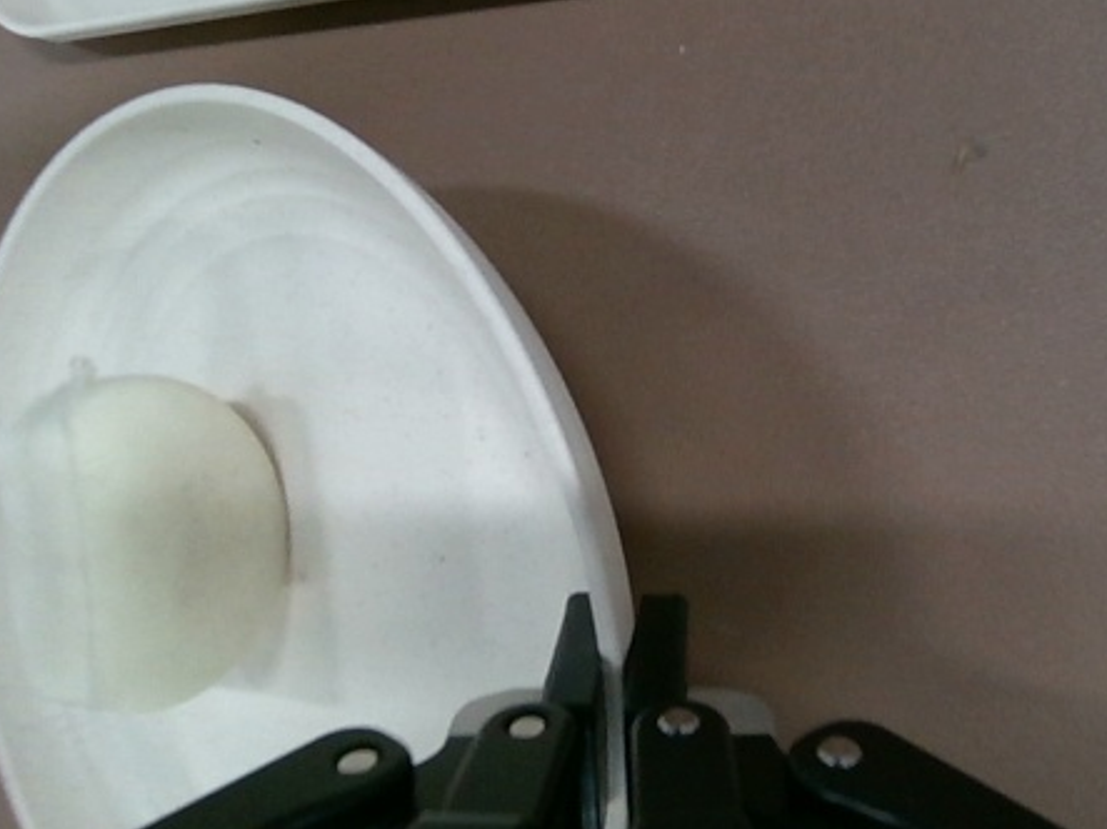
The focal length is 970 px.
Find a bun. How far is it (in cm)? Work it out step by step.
Pixel: (148, 545)
Endpoints: (143, 375), (143, 712)
Size in the image = 712 − 375 = 337 px
Real size ≈ 6.7 cm
Depth = focal length × real size ÷ size in the image = 970 × 6.7 ÷ 337 = 19.3 cm
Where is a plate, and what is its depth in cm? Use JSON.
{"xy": [388, 448], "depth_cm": 20.5}
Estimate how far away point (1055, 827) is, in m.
0.096
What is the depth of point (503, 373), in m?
0.188
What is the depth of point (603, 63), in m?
0.208
